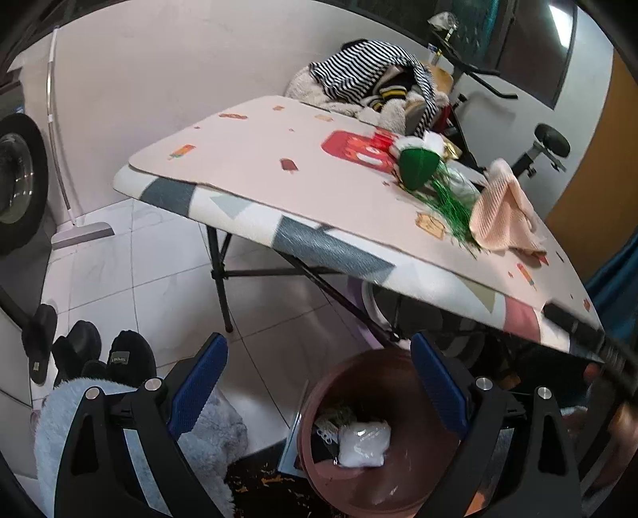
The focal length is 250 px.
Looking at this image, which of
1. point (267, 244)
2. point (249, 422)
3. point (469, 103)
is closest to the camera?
point (267, 244)

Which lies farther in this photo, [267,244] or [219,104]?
[219,104]

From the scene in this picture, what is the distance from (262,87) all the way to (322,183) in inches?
37.98

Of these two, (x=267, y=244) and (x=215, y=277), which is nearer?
(x=267, y=244)

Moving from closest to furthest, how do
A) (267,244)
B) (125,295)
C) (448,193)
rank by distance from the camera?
(267,244) < (448,193) < (125,295)

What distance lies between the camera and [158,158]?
27.1 cm

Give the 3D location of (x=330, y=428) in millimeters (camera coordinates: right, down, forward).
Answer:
(27, 348, 441)

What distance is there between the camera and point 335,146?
397 millimetres

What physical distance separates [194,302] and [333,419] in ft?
1.687

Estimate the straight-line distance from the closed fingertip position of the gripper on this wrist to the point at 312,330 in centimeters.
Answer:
60.0

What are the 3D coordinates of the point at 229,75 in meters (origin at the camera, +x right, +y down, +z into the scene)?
(-0.378, -0.816, 0.773)

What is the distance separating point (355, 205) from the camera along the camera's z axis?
27.5cm

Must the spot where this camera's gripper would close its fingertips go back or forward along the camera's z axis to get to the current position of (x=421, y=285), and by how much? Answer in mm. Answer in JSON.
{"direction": "forward", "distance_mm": 90}

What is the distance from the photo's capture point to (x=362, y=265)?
0.223 meters

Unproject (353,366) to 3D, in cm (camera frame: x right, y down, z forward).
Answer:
(5.0, 14.0, 31.7)

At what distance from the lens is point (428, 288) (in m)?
0.219

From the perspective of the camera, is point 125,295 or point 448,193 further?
point 125,295

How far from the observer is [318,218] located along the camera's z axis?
0.801ft

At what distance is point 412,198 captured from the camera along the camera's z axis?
32.2cm

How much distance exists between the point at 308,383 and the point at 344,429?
0.192m

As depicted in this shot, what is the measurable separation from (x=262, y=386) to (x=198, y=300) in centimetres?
32.5

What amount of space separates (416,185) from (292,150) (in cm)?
19.0

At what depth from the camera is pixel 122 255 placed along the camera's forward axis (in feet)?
2.331

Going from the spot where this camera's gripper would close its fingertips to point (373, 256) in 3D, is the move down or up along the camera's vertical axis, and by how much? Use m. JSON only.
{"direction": "up", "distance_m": 0.044}

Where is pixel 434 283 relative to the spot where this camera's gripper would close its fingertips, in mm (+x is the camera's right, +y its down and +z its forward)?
(115, -16, 92)

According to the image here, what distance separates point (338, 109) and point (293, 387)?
954 millimetres

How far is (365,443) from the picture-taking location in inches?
15.45
